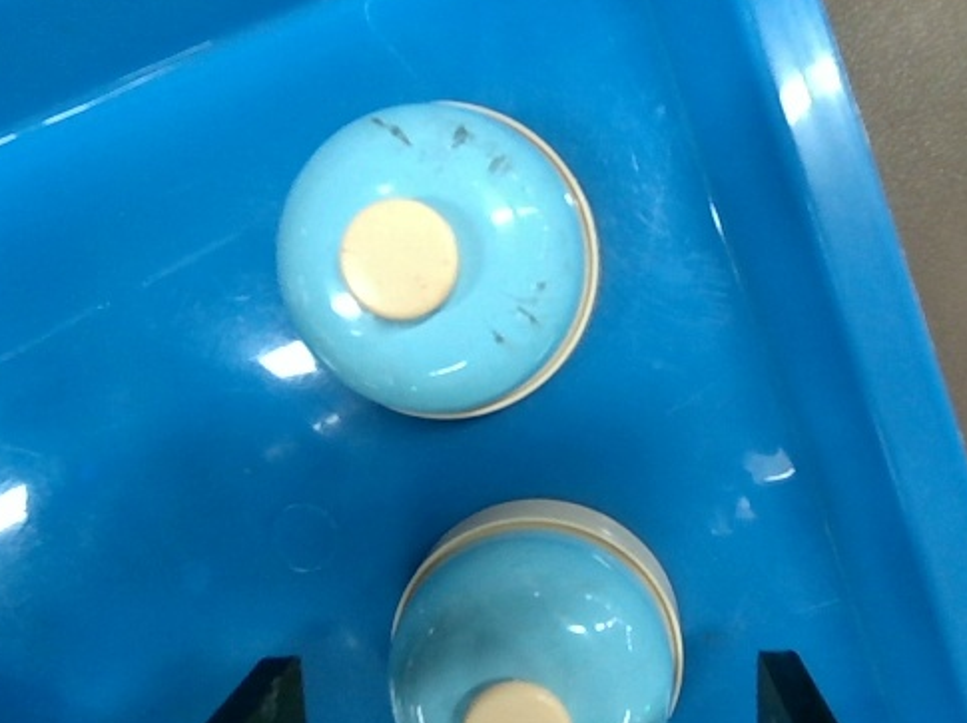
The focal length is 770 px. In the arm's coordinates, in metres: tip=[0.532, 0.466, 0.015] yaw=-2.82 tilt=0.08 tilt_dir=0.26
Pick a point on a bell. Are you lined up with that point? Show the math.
Bell: at (533, 664)
Where the gripper would land: (529, 668)
Offset right in the picture ≈ 0.004 m
Offset up in the picture ≈ 0.011 m
Picture right, in the arm's axes = (cos(yaw), sin(yaw)) = (cos(-2.82), sin(-2.82)) = (-0.949, -0.316)
Picture up, in the arm's axes = (-sin(yaw), cos(yaw)) = (0.316, -0.949)
Move = offset right · picture right + offset up · picture up = 0.004 · (-0.949, -0.316) + 0.011 · (0.316, -0.949) = (0.000, -0.012) m
Target = tip + move = (0.532, 0.466) + (0.000, -0.012) = (0.532, 0.454) m
Length of the move = √(0.000² + (-0.012)²) = 0.012 m
Lined up (within 0.02 m)? 0.012 < 0.02, so yes
